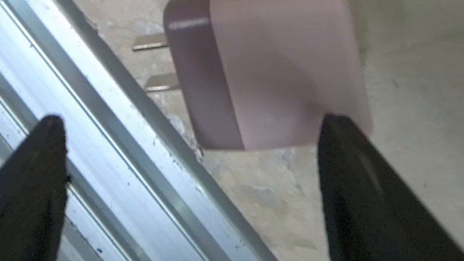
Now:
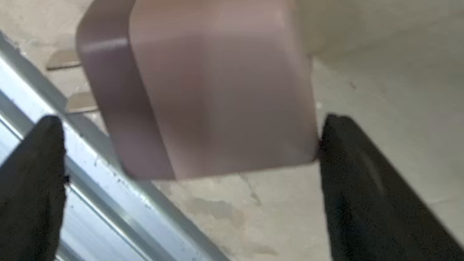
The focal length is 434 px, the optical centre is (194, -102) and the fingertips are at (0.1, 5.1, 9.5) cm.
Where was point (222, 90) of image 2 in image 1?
[285, 68]
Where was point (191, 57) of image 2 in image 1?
[262, 41]
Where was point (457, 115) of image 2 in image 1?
out of view
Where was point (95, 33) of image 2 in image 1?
[180, 13]
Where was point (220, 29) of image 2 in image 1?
[286, 13]
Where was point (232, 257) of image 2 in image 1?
[274, 248]
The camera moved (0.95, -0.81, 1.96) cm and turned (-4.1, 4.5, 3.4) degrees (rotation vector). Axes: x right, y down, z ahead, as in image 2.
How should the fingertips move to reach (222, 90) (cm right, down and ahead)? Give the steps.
Match in image 1: (285, 68)
Lens distortion: small
Corrected for the turn = (285, 68) rotated by (4.1, -4.5, -3.4) degrees = (257, 27)
Shift in y = 27 - 90 = -63 px
Pixels from centre = 27 - (-102) = 129 px
Depth = (focal length * move down - pixels from centre * move ahead) / shift = (434 * (-0.81) - 129 * 1.96) / (-63) = (-351.54 - 252.84) / (-63) = -604.38 / (-63) = 9.6 cm
Right of the camera ~ 0.6 cm
Down from the camera ~ 4.0 cm
Offset = (right, down, depth) - fingertips = (0.6, 4.0, 9.6) - (0.1, 5.1, 9.5) = (0.5, -1.1, 0.1) cm
Is that point where the fingertips would close? maybe
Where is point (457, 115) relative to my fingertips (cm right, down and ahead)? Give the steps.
Match in image 1: out of view, so can't triangulate
Estimated depth ~ 11.0 cm
Right of the camera ~ 6.7 cm
Down from the camera ~ 5.2 cm
Offset = (right, down, depth) - fingertips = (6.7, 5.2, 11.0) - (0.1, 5.1, 9.5) = (6.6, 0.1, 1.5) cm
Is that point where the fingertips would close? no
